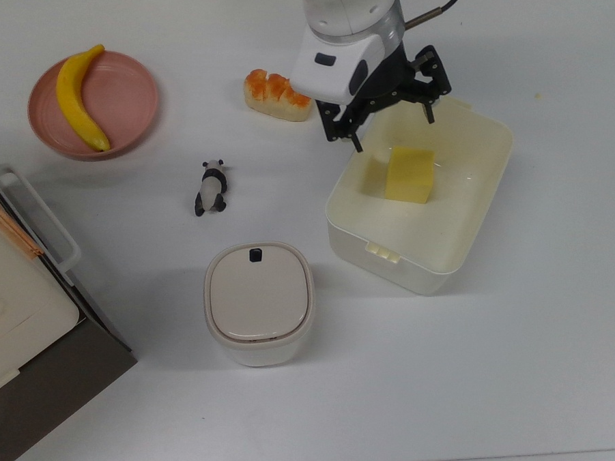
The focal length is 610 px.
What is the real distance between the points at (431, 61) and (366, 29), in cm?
13.3
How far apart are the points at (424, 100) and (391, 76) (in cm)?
9.5
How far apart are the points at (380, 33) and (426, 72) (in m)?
0.13
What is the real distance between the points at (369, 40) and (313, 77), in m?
0.06
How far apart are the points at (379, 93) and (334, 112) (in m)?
0.07
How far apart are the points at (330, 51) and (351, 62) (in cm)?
2.4
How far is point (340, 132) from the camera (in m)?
0.71
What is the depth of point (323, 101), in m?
0.67
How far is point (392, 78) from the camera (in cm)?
61.5
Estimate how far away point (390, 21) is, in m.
0.55
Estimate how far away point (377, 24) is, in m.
0.54
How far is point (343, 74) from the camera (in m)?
0.55
